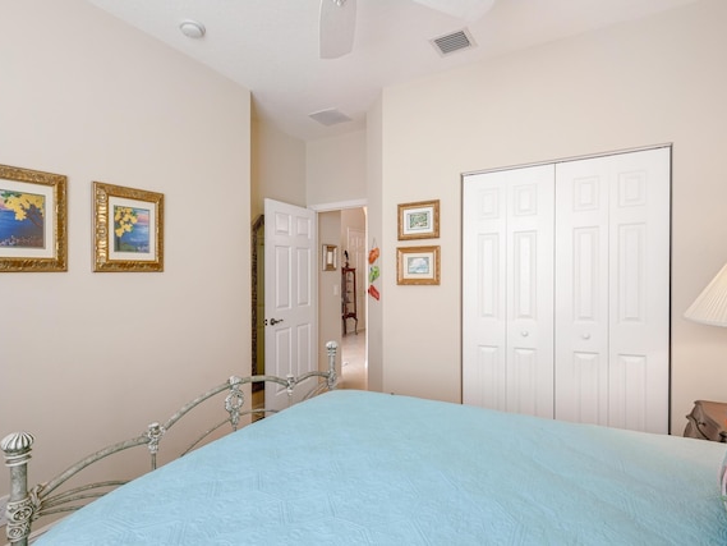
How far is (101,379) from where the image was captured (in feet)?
6.96

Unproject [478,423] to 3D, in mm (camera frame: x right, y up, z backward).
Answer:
(444, -580, -1438)

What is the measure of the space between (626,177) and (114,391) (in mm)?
3252

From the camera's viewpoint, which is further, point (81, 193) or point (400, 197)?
point (400, 197)

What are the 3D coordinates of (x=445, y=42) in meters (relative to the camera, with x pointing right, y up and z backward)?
(0.53, 1.48, -2.41)

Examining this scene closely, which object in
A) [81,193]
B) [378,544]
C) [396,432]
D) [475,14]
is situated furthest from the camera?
[81,193]

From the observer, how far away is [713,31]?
79.4 inches

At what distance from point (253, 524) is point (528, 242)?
7.42 feet

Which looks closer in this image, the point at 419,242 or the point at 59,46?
the point at 59,46

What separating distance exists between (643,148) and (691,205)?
413mm

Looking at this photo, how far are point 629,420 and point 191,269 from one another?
2954 millimetres

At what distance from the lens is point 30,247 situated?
72.9 inches

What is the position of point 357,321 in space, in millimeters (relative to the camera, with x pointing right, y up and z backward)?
(-130, -1052, -8144)

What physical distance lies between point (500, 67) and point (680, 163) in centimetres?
126

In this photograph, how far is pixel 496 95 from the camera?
2.59 meters

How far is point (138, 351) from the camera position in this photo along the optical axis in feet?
7.55

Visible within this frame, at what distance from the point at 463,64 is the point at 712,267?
200 centimetres

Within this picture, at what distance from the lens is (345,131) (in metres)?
3.90

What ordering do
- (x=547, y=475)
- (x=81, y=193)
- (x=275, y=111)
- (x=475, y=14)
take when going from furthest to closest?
(x=275, y=111)
(x=81, y=193)
(x=475, y=14)
(x=547, y=475)

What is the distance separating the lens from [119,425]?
220 cm

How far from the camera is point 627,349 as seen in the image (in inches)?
87.2

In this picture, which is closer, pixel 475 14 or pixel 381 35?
pixel 475 14

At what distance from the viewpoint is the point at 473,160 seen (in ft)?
8.77
